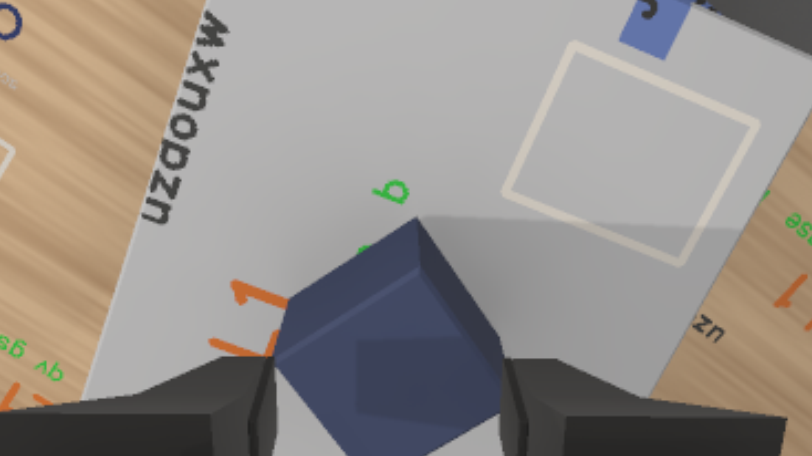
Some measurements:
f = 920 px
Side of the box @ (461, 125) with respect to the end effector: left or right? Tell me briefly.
Right!
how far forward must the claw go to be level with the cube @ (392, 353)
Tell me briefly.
0.8 centimetres.
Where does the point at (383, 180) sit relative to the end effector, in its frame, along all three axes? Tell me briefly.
0.1 centimetres left, 2.5 centimetres up and 3.8 centimetres forward, gripper frame.
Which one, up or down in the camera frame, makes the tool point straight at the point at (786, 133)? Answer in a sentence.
That's a move up.
